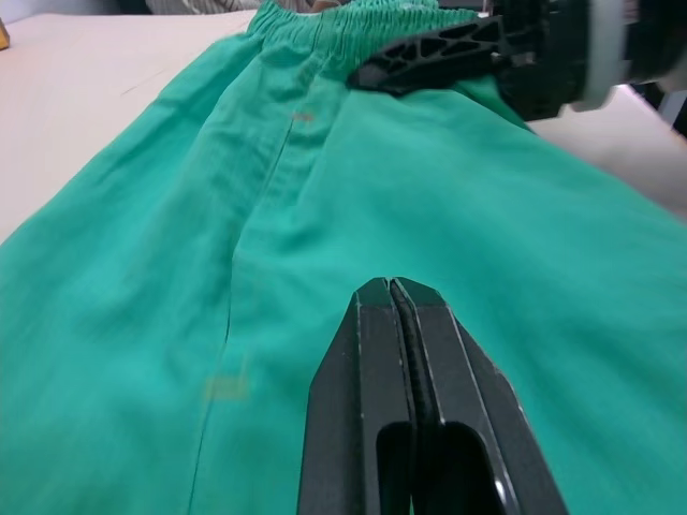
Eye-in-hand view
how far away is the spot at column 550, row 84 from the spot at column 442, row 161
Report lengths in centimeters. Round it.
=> Estimated: 7 centimetres.
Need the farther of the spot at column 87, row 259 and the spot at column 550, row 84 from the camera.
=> I think the spot at column 550, row 84.
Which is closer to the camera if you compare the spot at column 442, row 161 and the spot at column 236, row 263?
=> Pretty sure it's the spot at column 236, row 263.
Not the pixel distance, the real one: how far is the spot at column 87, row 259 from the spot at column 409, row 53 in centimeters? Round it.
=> Roughly 15 centimetres.
